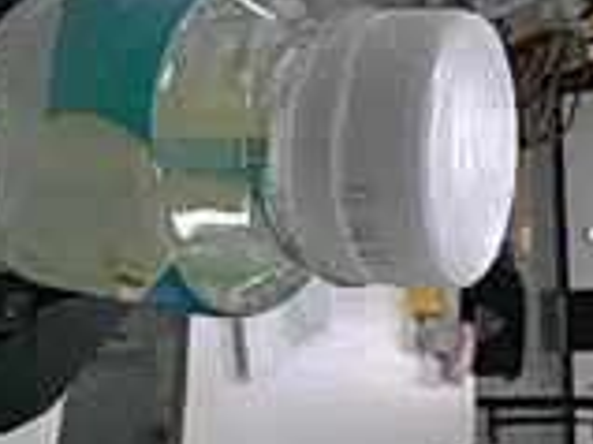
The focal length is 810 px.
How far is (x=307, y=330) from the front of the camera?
3.300 feet

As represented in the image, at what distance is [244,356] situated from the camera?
0.87 meters

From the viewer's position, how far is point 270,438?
0.92 m

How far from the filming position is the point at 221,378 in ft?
2.73

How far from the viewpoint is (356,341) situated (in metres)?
1.16
